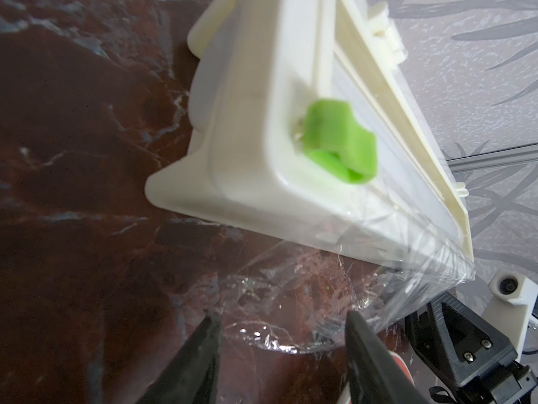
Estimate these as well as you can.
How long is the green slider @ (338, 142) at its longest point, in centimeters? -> 2.2 centimeters
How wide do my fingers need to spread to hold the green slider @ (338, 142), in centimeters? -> 1.2 centimeters
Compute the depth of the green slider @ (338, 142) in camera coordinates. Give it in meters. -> 0.047 meters
